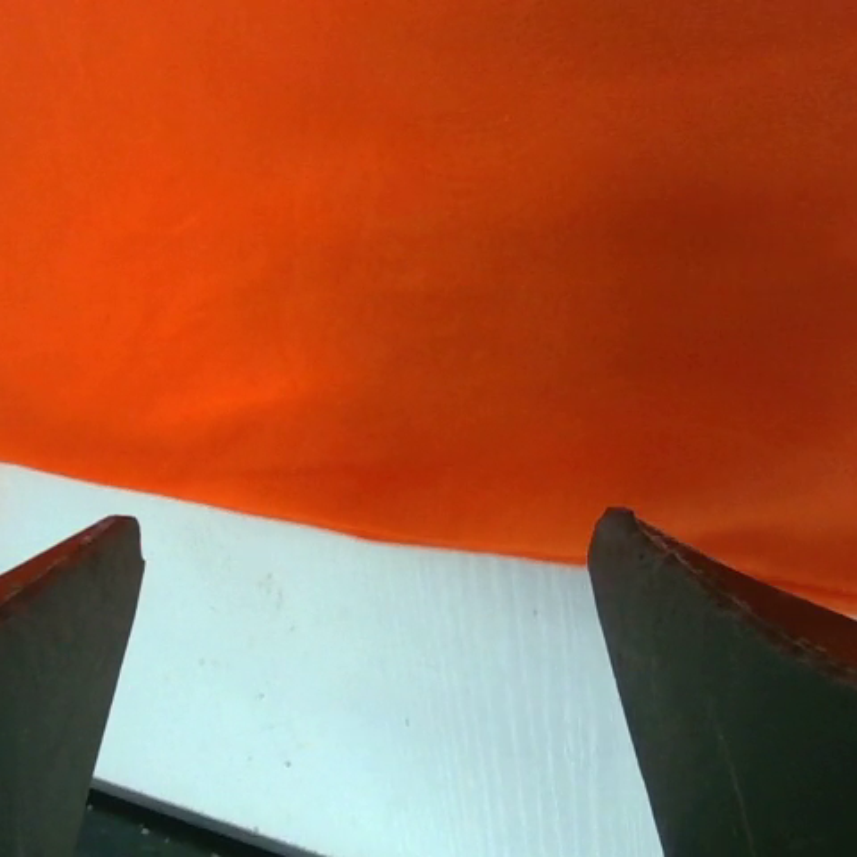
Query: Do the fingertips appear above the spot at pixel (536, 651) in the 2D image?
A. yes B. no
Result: A
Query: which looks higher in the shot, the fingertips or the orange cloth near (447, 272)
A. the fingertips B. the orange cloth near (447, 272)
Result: B
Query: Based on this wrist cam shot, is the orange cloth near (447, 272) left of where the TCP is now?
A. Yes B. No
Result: B
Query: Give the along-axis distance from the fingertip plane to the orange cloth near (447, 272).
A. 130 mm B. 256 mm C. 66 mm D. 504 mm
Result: C
